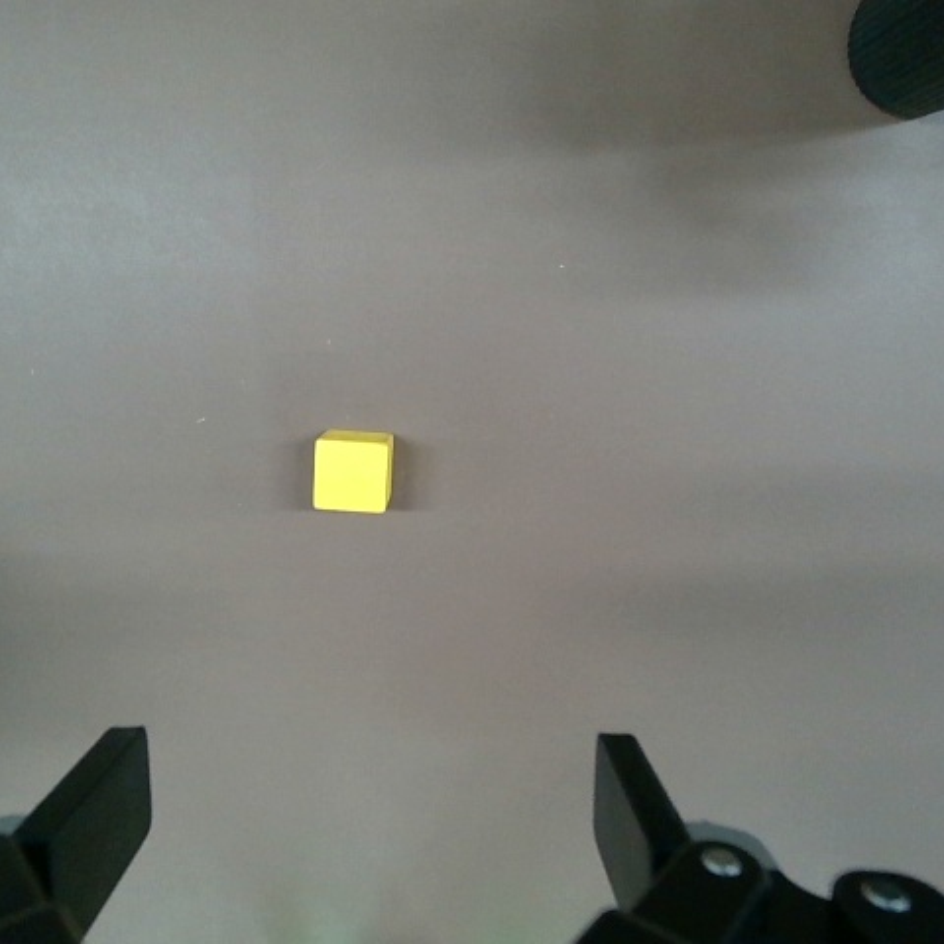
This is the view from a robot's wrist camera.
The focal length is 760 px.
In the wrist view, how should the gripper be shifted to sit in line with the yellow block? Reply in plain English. Shift it 4 cm to the left and 2 cm up.
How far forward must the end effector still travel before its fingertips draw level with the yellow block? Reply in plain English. 36 cm ahead.
